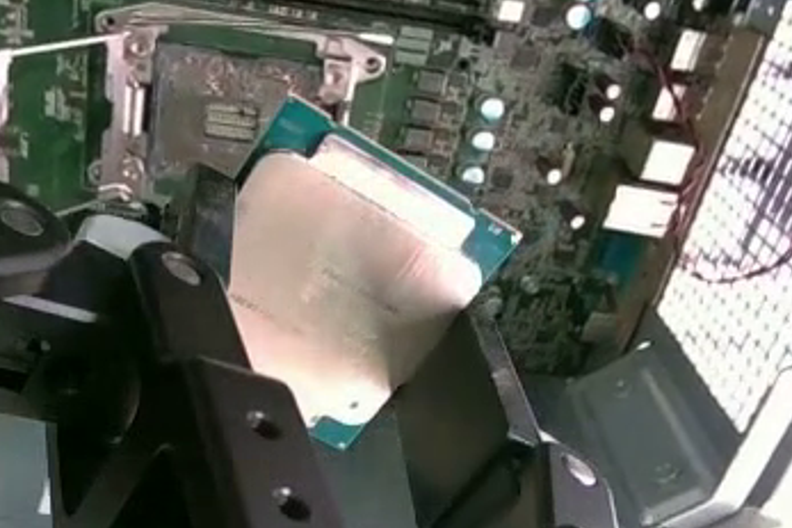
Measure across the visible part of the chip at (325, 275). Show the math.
Actual size ≈ 4.1 cm
Edge pixels: (232, 214), (435, 346)
Size in pixels = √((435 - 232)² + (346 - 214)²) = 242 px
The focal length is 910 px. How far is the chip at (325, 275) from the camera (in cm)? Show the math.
Distance from the camera = focal length × actual size / size in pixels = 910 × 4.1 / 242 = 15.4 cm
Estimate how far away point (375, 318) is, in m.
0.151
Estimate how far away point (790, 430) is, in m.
0.239
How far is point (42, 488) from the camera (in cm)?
29.2
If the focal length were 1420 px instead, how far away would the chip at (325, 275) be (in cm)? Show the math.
Distance from the camera = focal length × actual size / size in pixels = 1420 × 4.1 / 242 = 24.1 cm
